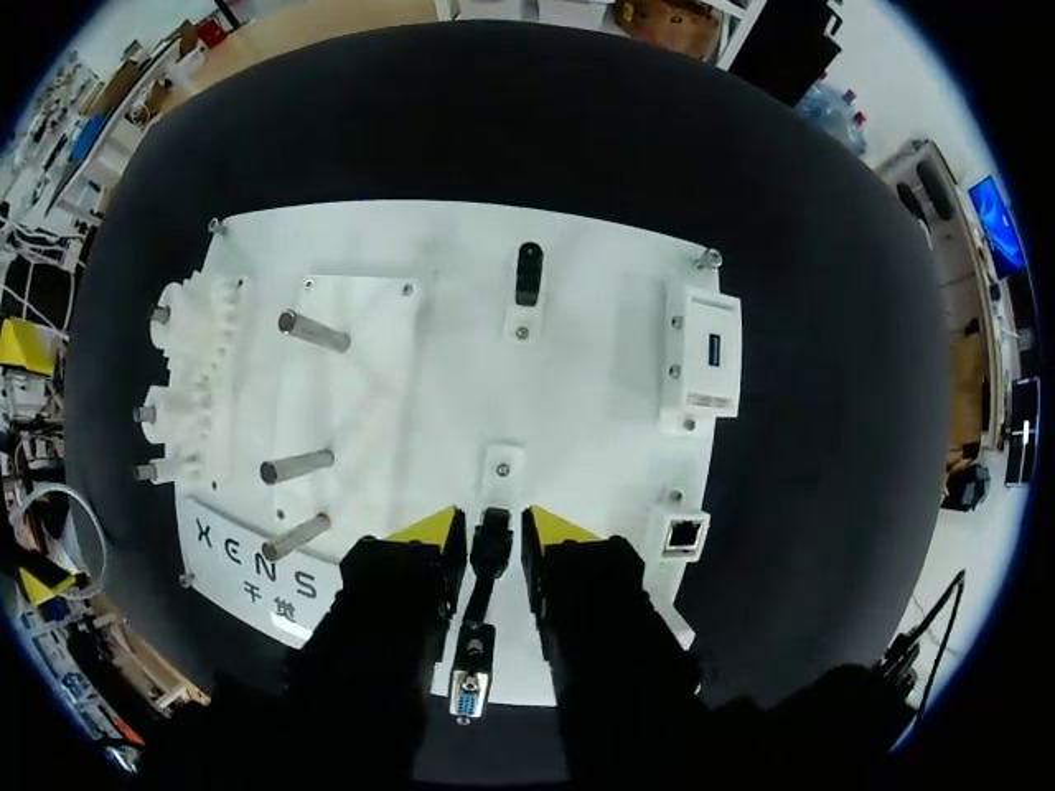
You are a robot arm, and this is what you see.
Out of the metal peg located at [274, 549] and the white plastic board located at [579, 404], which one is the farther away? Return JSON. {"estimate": "white plastic board"}
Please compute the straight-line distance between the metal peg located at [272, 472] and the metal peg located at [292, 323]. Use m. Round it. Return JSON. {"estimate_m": 0.05}
